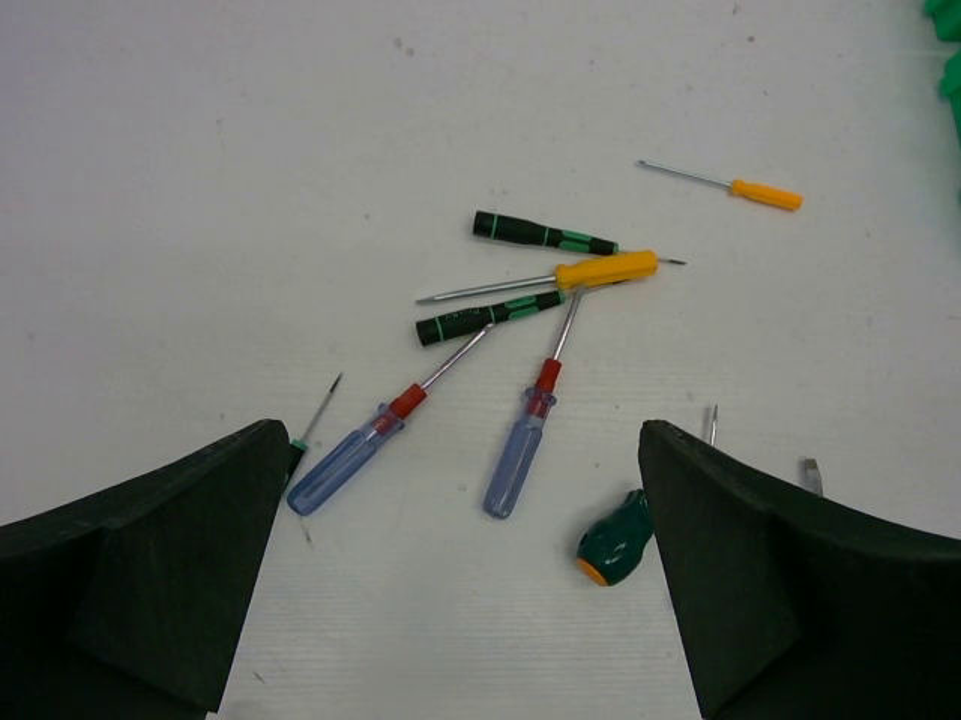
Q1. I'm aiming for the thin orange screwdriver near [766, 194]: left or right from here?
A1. right

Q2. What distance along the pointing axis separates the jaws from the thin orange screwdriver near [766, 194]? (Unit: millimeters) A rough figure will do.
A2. 270

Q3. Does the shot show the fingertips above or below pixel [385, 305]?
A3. Below.

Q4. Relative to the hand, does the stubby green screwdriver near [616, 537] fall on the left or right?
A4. right

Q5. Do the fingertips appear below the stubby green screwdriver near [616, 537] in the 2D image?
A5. No.

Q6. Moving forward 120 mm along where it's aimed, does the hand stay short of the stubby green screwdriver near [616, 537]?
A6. No.

